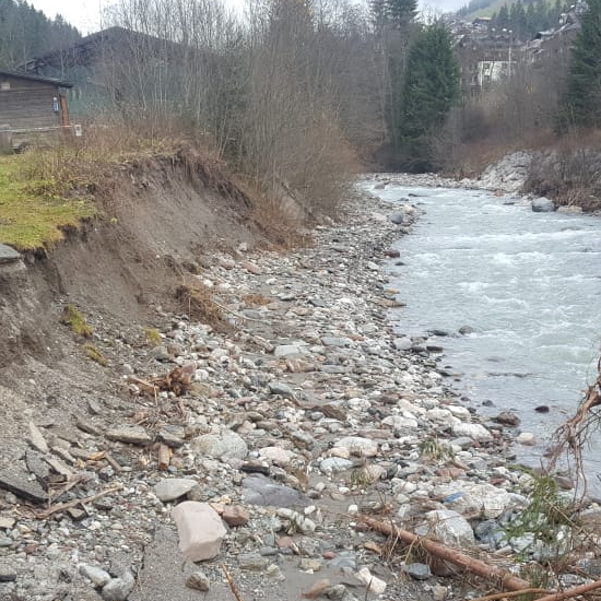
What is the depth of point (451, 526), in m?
5.98
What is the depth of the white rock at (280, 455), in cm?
721.7
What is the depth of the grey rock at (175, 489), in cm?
616.4
